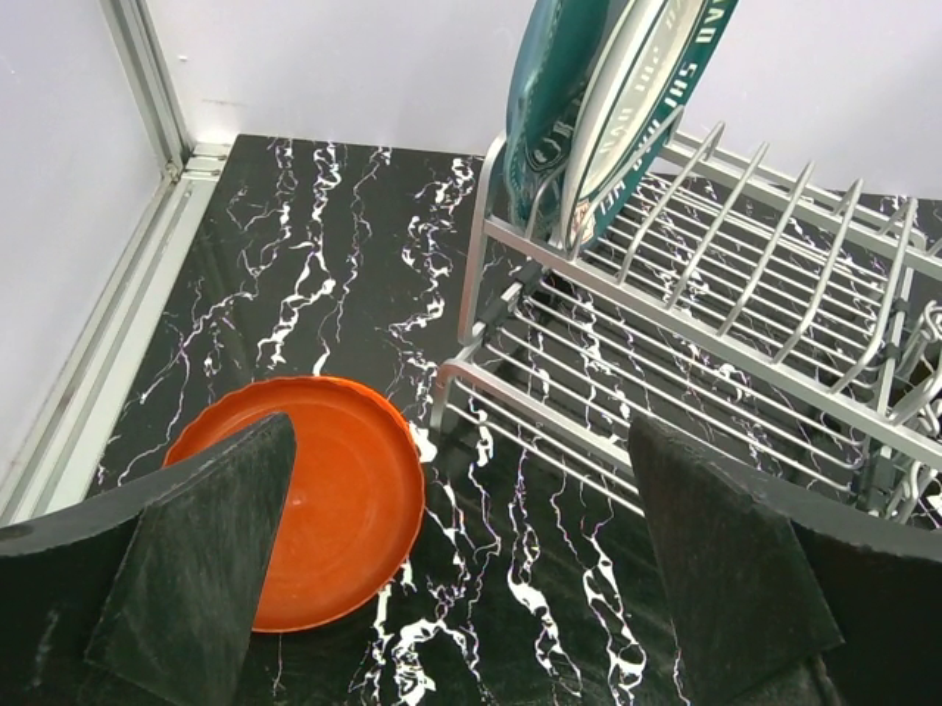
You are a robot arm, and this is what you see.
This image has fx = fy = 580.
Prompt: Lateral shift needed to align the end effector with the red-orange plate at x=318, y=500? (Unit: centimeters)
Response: left 10.9

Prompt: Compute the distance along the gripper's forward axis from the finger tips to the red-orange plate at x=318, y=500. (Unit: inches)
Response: 4.1

